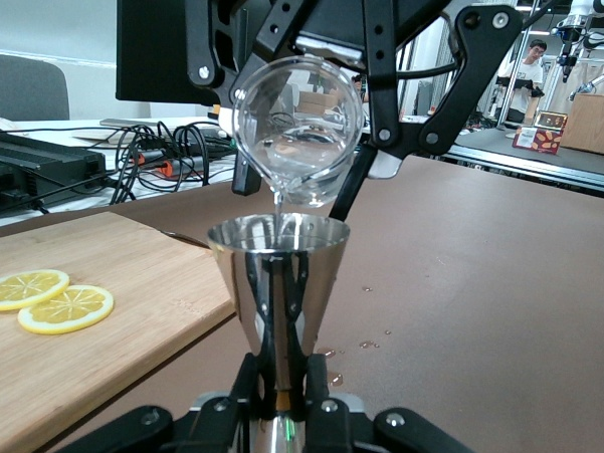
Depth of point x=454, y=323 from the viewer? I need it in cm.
37.0 cm
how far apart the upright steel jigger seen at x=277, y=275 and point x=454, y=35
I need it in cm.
14.7 cm
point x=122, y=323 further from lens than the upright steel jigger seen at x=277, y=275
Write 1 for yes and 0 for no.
1
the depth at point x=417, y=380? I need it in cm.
29.0 cm
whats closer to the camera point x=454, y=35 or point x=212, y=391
point x=454, y=35
